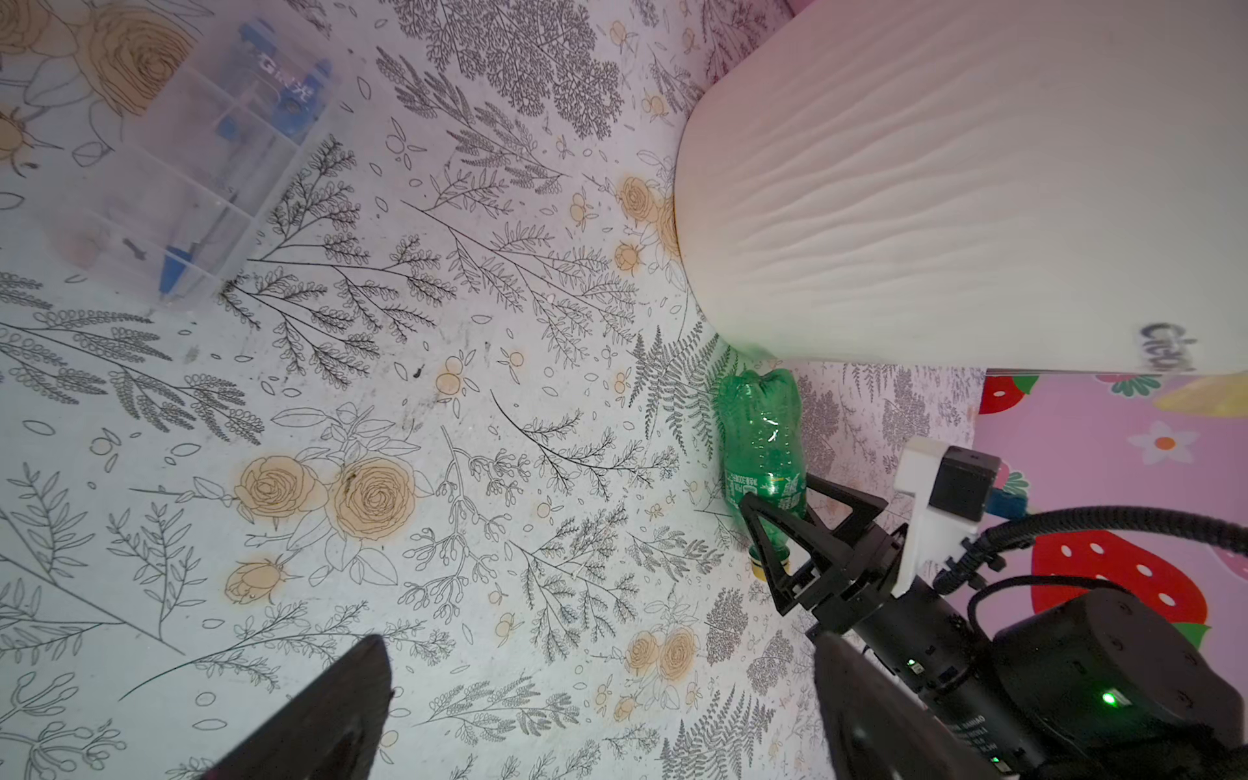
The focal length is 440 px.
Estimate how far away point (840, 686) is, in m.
0.08
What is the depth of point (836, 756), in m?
0.08
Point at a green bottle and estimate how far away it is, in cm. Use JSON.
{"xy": [756, 402], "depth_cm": 32.9}
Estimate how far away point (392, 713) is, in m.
0.23
